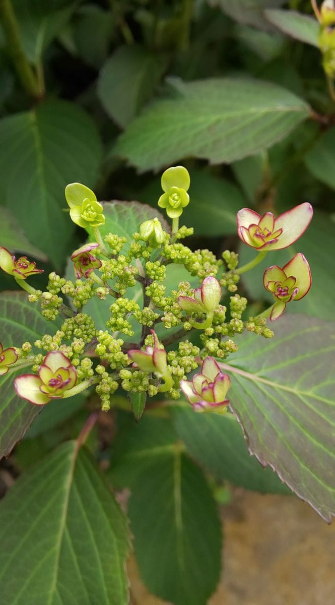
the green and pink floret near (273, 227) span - 2 cm
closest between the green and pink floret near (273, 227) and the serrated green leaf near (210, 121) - the green and pink floret
